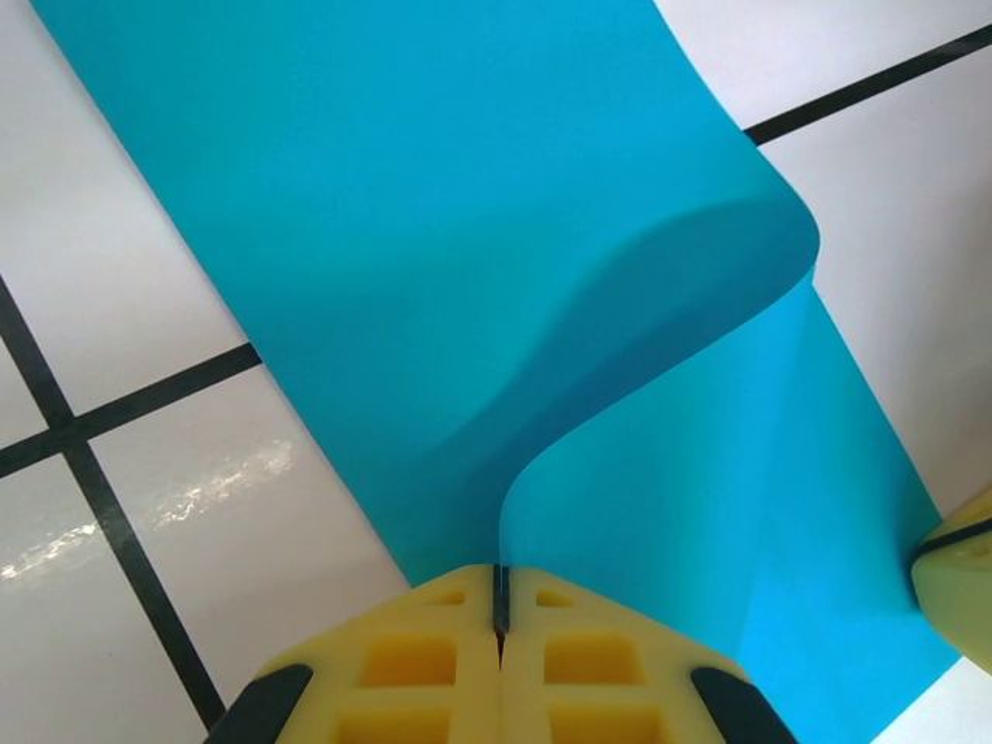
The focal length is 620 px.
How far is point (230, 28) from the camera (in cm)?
9.9
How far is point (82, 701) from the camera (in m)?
0.094
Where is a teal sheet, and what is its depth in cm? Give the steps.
Position in the image: (470, 217)
Endpoints: (328, 451), (764, 162)
Span in the image = sqrt((764 - 328)^2 + (451 - 162)^2) = 523 px
Physical span: about 9.8 cm
Depth = focal length * physical span / span in the image = 620 * 9.8 / 523 = 11.6 cm
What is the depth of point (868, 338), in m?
0.123
